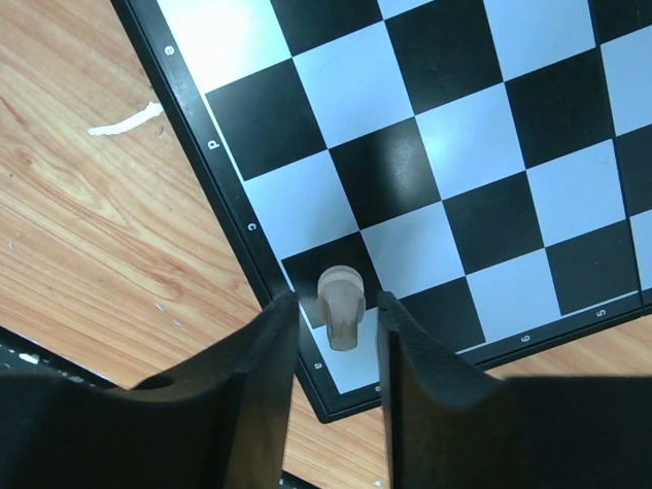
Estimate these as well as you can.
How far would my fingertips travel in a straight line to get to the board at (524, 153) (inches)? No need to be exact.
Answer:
3
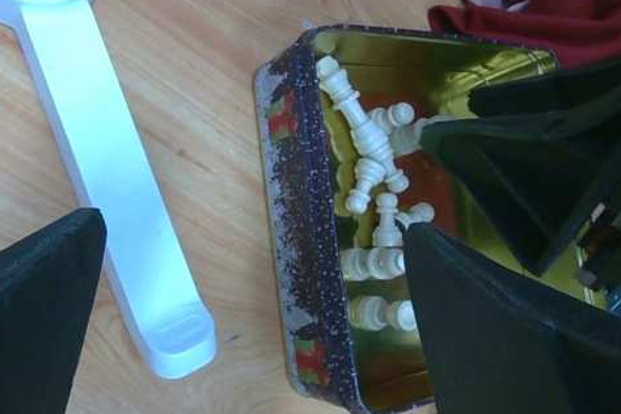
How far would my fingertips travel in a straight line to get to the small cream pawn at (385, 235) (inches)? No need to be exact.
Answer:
6
